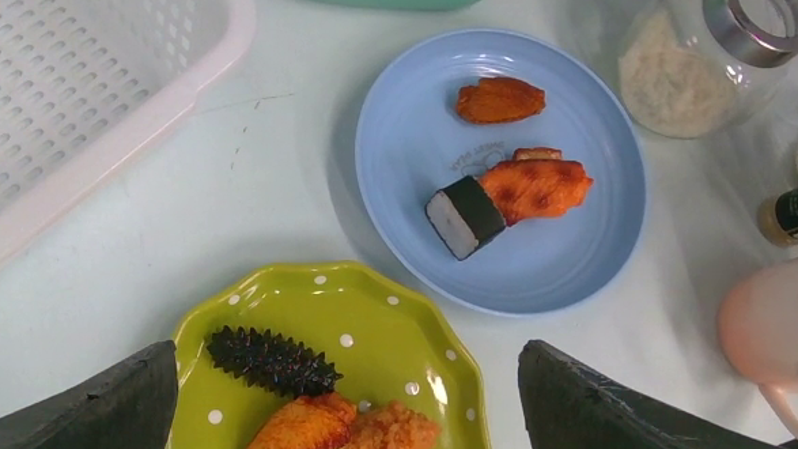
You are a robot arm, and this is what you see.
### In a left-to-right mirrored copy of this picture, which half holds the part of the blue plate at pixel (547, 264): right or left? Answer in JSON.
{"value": "left"}

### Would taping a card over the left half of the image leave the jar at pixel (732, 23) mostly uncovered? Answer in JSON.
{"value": "yes"}

